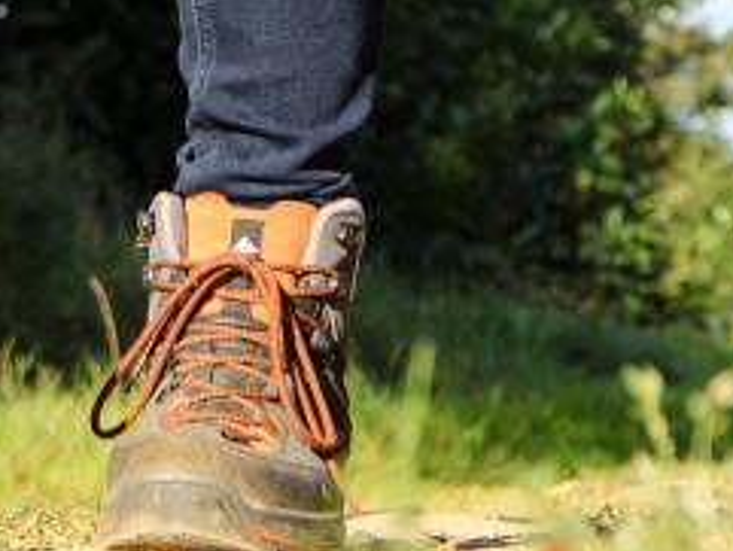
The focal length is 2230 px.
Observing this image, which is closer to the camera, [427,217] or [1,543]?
[1,543]

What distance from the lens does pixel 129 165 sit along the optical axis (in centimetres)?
1024

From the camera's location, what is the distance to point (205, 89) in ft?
8.16

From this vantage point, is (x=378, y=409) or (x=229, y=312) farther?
(x=378, y=409)

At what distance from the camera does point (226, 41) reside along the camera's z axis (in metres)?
2.48

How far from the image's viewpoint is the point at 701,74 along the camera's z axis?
53.6 ft

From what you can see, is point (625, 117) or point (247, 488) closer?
point (247, 488)

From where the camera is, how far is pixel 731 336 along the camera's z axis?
15616mm

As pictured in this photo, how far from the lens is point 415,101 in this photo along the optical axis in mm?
11522

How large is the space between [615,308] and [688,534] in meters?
11.8

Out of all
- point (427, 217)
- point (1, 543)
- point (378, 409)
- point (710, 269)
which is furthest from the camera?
point (710, 269)

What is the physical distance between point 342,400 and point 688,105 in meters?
13.7

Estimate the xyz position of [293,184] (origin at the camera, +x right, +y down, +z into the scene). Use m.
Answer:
(-0.08, -0.10, 2.47)

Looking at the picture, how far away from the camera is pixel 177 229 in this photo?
2487 millimetres

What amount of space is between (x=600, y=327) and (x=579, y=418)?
10.0 feet

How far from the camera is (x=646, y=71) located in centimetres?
1570

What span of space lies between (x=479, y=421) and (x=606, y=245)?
19.1 ft

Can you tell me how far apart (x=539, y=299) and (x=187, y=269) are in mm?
9878

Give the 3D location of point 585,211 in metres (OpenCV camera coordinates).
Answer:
(1.28, -0.37, 13.08)

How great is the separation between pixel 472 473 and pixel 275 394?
4486 millimetres

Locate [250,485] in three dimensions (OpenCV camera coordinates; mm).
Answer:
(-121, 219, 2316)

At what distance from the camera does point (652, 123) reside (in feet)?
44.9

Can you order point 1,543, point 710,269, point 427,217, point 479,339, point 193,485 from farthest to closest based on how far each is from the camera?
1. point 710,269
2. point 427,217
3. point 479,339
4. point 1,543
5. point 193,485
